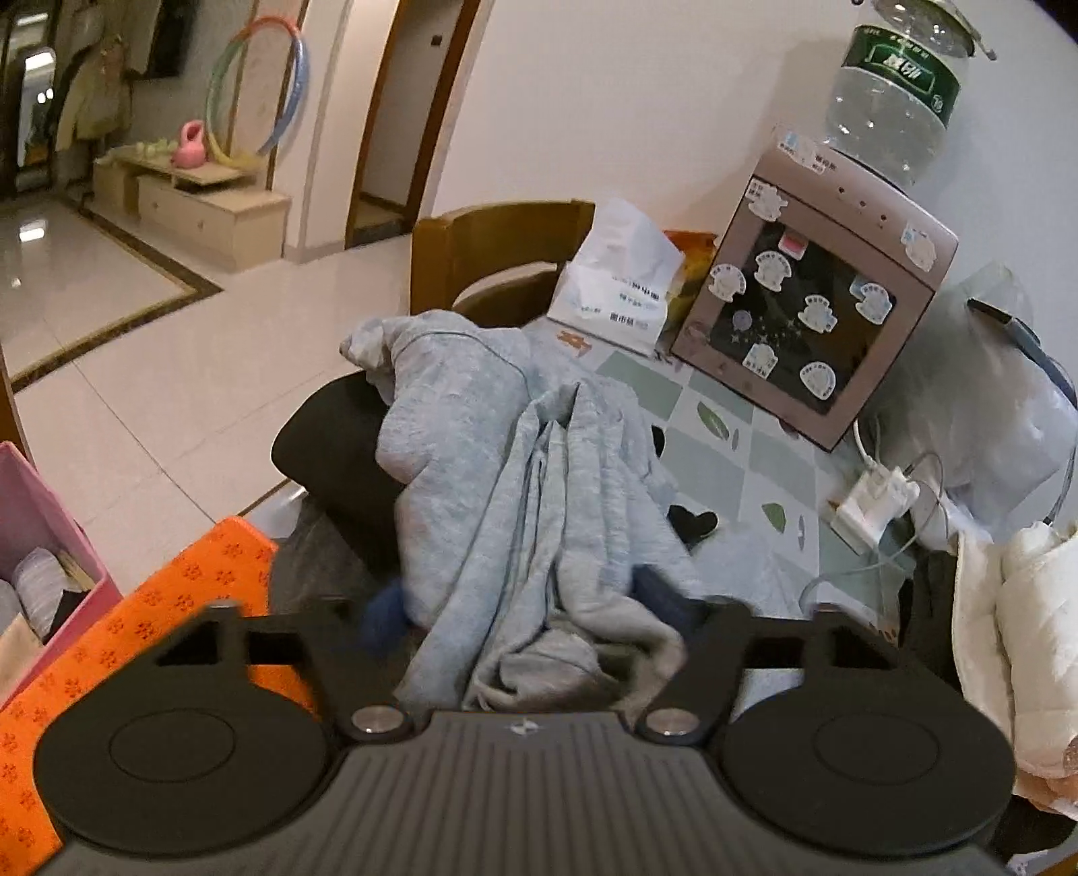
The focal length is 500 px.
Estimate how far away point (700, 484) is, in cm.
44.9
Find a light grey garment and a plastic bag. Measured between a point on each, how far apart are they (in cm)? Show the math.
Light grey garment: at (529, 512), depth ≈ 13.1 cm
Plastic bag: at (612, 293), depth ≈ 59.4 cm
Difference across the image ≈ 23.6 cm
Depth difference = 59.4 − 13.1 = 46.3 cm
Straight-line distance = √(difference across the image² + depth difference²) = √(23.6² + 46.3²) = 52.0 cm
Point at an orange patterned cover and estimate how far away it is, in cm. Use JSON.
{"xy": [226, 564], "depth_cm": 24.4}
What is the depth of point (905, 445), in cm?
53.0
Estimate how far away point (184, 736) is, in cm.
4.5
